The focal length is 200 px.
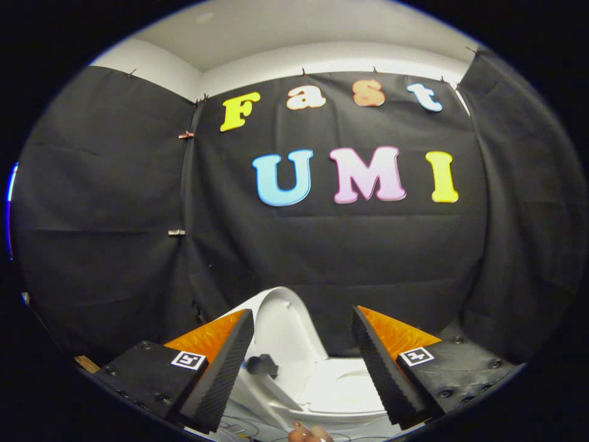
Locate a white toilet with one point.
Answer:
(335, 387)

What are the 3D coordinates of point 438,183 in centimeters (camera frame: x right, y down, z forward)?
(73.5, -23.3, 82.3)

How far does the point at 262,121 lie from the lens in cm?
115.5

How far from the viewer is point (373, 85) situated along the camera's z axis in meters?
1.006

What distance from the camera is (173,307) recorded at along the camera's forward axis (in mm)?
932

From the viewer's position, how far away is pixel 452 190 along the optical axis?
0.798 meters

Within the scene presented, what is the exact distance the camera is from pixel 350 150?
967 millimetres

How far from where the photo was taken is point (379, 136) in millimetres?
943

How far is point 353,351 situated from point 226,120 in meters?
1.921

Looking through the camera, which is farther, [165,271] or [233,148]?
[233,148]

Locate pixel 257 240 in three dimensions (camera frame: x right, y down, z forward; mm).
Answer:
(-186, 115, 1007)

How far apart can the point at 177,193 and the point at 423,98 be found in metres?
1.798

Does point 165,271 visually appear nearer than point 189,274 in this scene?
Yes

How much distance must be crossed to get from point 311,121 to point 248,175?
52.5 centimetres

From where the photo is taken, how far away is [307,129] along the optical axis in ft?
3.468

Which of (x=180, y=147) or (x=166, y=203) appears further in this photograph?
(x=180, y=147)

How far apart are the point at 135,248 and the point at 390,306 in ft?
4.483

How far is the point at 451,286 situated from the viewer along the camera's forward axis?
76.2 centimetres
